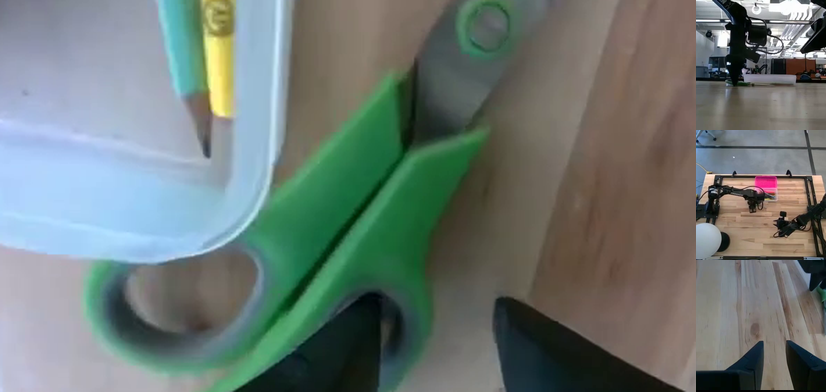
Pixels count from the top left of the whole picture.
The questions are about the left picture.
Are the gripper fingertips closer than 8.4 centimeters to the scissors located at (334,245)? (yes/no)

Yes.

